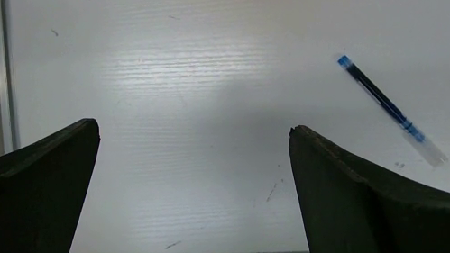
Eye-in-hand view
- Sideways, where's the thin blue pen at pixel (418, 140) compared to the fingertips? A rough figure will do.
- For the thin blue pen: 21 cm right.
